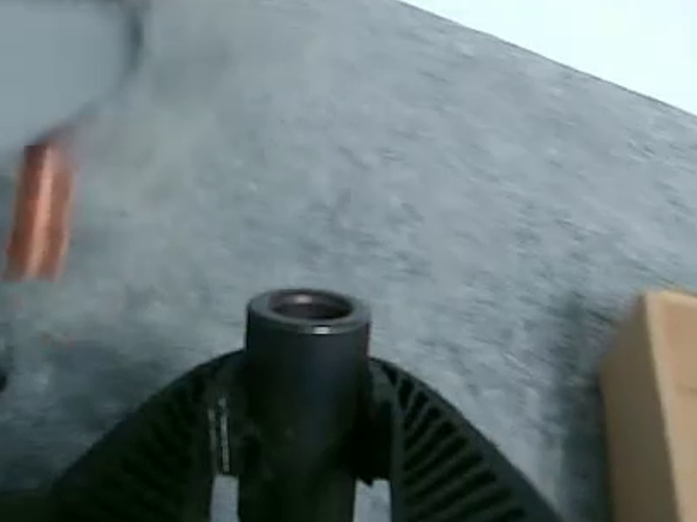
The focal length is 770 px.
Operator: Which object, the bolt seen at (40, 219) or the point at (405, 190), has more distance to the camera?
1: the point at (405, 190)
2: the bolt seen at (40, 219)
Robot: 1
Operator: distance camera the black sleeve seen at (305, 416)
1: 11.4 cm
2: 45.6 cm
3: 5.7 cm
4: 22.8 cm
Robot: 1
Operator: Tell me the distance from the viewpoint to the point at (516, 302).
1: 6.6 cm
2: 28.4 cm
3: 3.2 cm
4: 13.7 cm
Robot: 2
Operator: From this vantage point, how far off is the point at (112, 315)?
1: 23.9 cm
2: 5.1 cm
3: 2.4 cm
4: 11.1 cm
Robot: 1
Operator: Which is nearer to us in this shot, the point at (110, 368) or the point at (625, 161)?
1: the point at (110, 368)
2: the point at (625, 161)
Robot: 1
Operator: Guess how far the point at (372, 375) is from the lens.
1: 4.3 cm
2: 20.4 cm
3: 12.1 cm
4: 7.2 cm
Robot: 3
